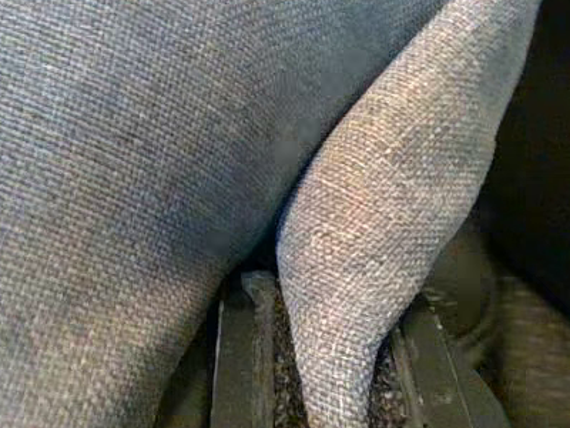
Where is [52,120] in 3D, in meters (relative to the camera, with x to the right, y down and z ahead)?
(-0.026, -0.010, 0.062)

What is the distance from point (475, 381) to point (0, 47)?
0.220ft

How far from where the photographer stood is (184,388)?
6.8 cm

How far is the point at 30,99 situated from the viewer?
6.2 centimetres

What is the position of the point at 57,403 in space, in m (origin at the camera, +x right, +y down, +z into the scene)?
(-0.025, 0.021, 0.063)

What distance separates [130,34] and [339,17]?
0.105 ft

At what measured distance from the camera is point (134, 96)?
65 mm

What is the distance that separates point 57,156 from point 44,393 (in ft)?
0.086

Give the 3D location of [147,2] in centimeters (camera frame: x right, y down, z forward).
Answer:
(-1.6, -2.5, 6.6)

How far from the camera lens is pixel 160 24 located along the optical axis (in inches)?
2.62

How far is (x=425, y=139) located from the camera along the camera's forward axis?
0.257 feet

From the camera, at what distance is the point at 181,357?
0.243ft

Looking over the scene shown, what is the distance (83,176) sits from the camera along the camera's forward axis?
0.209 feet

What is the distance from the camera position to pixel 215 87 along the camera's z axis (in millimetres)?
71

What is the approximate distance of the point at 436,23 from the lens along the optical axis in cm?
8.8

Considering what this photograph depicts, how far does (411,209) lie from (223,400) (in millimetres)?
34

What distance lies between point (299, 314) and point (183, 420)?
0.74 inches

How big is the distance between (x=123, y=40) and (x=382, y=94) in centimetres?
3.6
